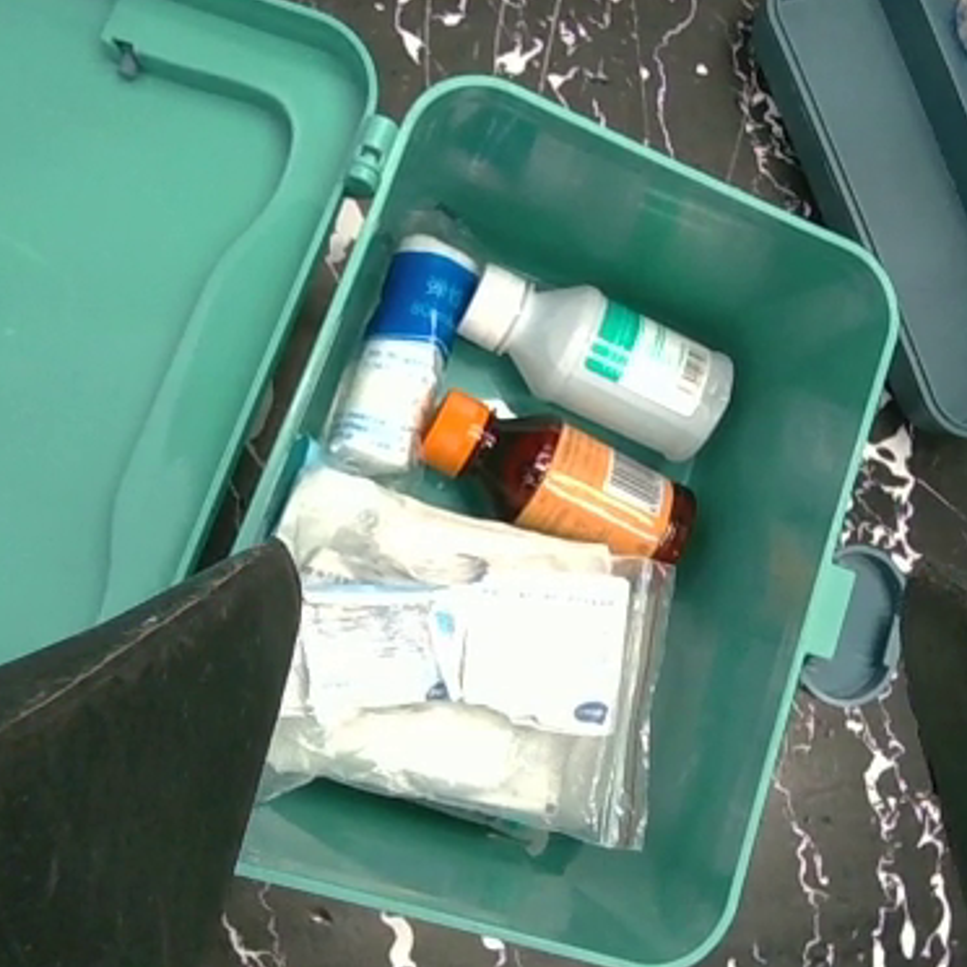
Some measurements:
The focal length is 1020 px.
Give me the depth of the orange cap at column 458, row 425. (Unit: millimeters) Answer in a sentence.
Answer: In this image, the depth of the orange cap at column 458, row 425 is roughly 355 millimeters.
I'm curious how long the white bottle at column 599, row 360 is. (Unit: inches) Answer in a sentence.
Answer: Based on the photo, the length of the white bottle at column 599, row 360 is estimated at 3.9 inches.
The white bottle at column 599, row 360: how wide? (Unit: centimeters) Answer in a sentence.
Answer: Measured across, the white bottle at column 599, row 360 comes to 4.0 centimeters.
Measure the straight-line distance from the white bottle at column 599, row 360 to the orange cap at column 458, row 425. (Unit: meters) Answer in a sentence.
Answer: The direct distance between the white bottle at column 599, row 360 and the orange cap at column 458, row 425 works out to 0.054 meters.
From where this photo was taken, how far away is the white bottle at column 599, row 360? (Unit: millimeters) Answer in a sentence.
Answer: The camera sees the white bottle at column 599, row 360 at a depth of 362 millimeters.
